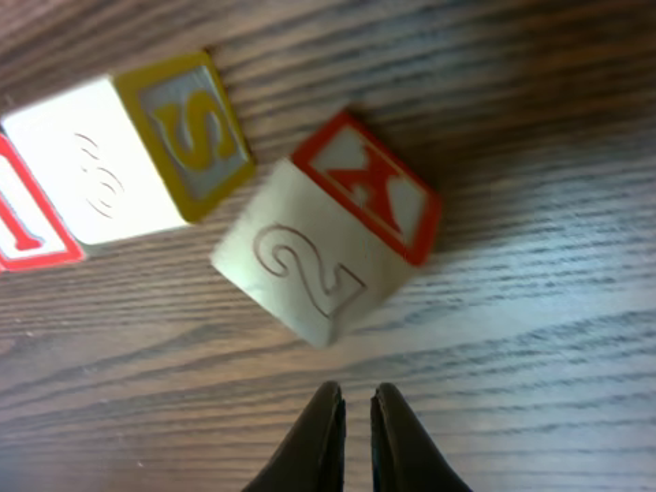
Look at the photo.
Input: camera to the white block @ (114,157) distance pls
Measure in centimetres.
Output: 8.2
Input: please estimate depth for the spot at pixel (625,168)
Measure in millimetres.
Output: 81
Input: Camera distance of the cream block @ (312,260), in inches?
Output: 3.1
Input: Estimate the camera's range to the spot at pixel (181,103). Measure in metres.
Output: 0.088
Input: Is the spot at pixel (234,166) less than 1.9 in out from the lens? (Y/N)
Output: N
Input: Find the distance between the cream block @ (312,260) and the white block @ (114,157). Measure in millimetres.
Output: 41
